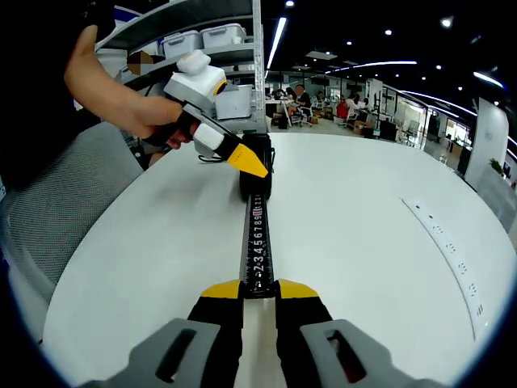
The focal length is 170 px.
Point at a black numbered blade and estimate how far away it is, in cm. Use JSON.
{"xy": [257, 262], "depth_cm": 13.0}
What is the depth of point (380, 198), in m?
0.240
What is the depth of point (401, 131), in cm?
357.4
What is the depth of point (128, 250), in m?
0.164
